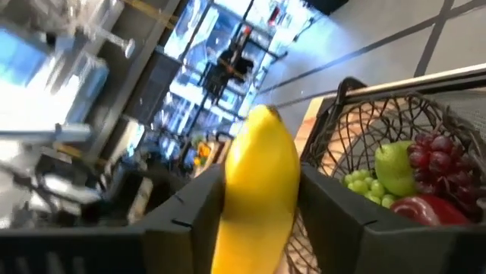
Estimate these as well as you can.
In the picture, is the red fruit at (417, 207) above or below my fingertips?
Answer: Below
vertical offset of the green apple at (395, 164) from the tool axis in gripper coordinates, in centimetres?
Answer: Down 9 centimetres
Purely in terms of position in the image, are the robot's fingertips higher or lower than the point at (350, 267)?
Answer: Higher
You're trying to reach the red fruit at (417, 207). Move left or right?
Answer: Right
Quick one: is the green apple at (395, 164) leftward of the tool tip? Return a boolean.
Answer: False
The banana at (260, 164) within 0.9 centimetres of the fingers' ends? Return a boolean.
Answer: False
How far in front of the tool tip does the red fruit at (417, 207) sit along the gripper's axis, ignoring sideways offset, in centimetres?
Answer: 12 centimetres
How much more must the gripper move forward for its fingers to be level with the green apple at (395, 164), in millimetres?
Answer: 200 millimetres
